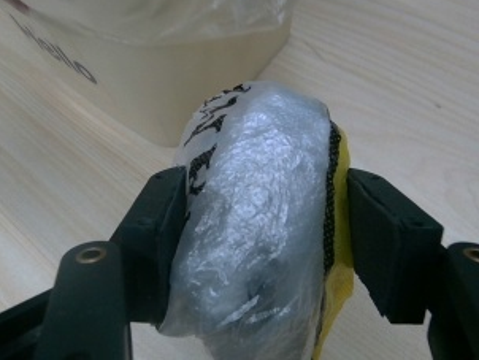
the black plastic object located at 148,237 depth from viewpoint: 85 mm
